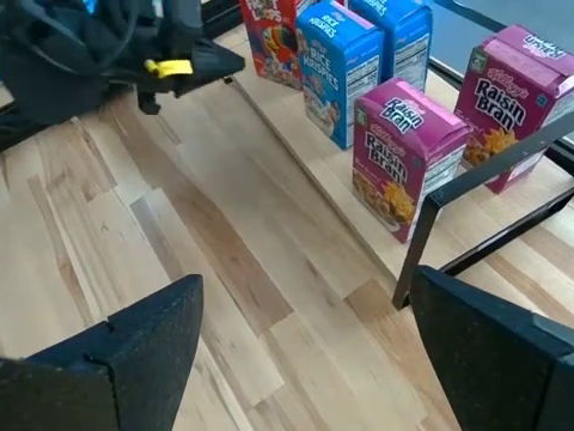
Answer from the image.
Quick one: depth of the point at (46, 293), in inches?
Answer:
16.6 in
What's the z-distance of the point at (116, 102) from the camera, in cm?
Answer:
58.3 cm
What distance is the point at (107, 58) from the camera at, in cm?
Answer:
30.4 cm
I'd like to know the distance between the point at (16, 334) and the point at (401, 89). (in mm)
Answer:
449 mm
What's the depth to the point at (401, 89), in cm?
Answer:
28.9 cm
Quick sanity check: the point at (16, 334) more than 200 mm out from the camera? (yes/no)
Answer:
Yes
